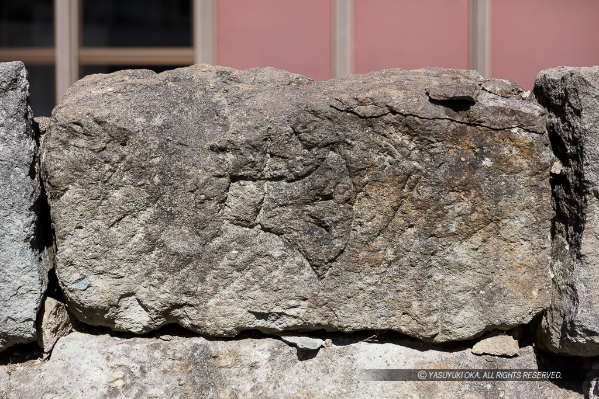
### What depth does the camera see pixel [193, 248] at? Give it in inches. Round it. Answer in a sentence.
Seen from the camera, pixel [193, 248] lies at a depth of 40 inches.

### How far does the gray stone at [300, 201] sit from pixel [450, 93]? Give it in inches. Round it. Answer in a sentence.
Taking depth into account, pixel [450, 93] and the gray stone at [300, 201] are 10 inches apart.

### How far is pixel [450, 93] from where the picture was taken? Give it in inches. Round it. Answer in a sentence.
From where the picture was taken, pixel [450, 93] is about 39 inches away.

### The gray stone at [300, 201] — depth? Give it in inches. Round it. Answer in a sentence.
In camera coordinates, the gray stone at [300, 201] has a depth of 39 inches.

### Give the depth of pixel [18, 234] relative to the camera. Give it in inches. Round it. Answer in a sentence.
The image puts pixel [18, 234] at a depth of 40 inches.

